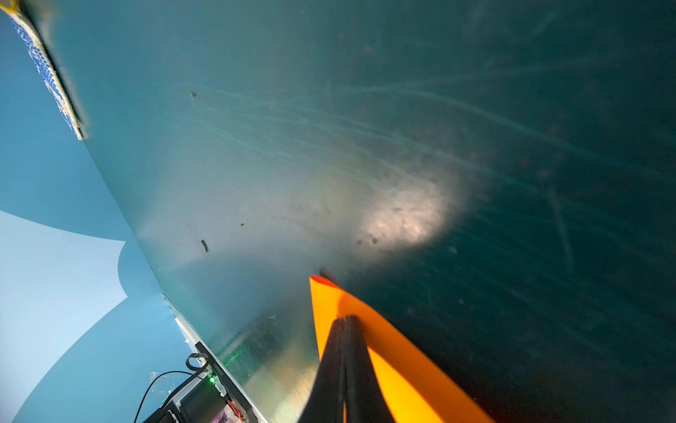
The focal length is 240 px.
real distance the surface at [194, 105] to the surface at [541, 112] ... 0.117 m.
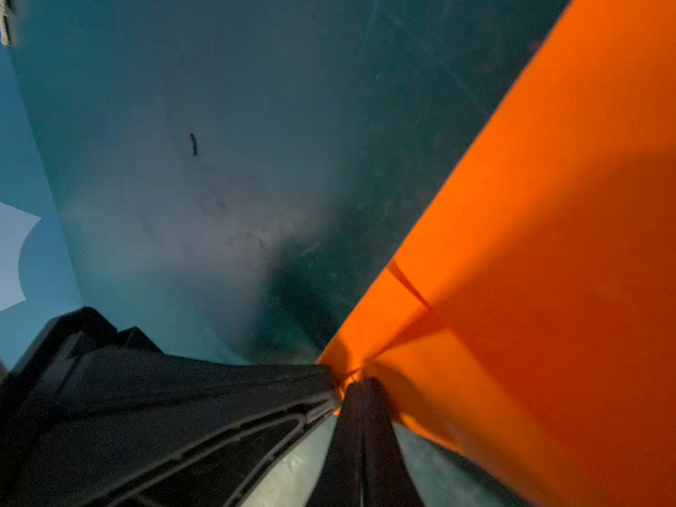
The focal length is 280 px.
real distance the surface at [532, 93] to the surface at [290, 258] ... 0.089 m.
